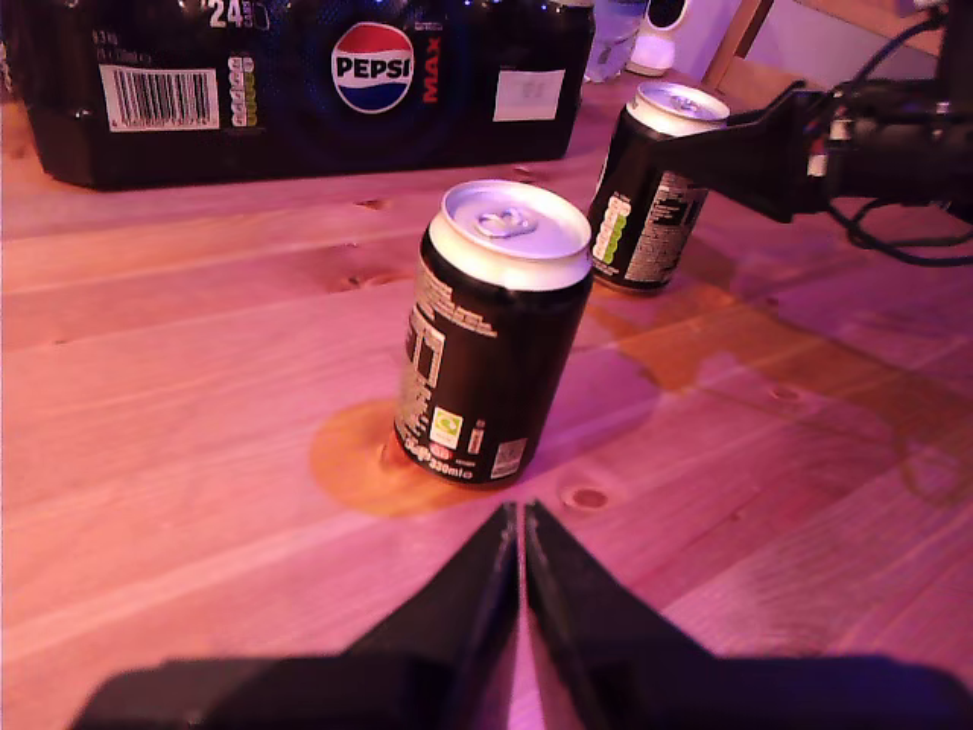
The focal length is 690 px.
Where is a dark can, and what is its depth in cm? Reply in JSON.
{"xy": [505, 259], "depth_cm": 22.0}
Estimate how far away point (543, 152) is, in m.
0.57
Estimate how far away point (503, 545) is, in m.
0.11
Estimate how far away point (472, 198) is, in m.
0.24
